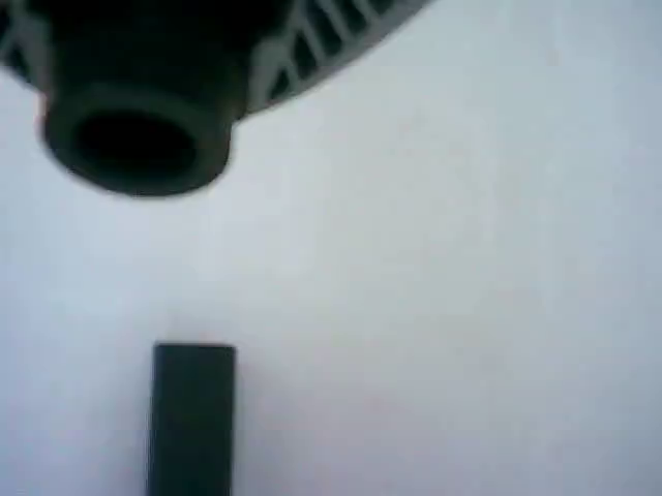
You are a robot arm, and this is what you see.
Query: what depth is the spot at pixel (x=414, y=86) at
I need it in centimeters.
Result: Its depth is about 25.0 centimeters.
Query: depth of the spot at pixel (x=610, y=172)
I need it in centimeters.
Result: 24.2 centimeters, roughly.
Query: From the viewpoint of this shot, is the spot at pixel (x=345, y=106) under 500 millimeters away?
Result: Yes.
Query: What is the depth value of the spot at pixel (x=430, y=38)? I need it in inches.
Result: 9.8 inches or so.
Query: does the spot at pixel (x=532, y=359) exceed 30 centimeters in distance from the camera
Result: No.
